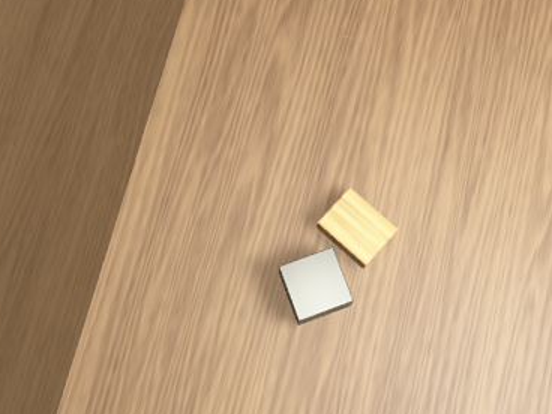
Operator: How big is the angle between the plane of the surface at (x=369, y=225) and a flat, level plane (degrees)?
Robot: 0°.
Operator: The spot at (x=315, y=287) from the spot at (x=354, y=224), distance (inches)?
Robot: 3.1in.
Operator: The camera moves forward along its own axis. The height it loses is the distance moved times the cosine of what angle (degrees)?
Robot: 12°.
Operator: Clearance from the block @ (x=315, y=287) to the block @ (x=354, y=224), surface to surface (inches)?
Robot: 0.4in.
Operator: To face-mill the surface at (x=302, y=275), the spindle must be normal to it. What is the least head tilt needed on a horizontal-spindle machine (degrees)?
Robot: 90°.
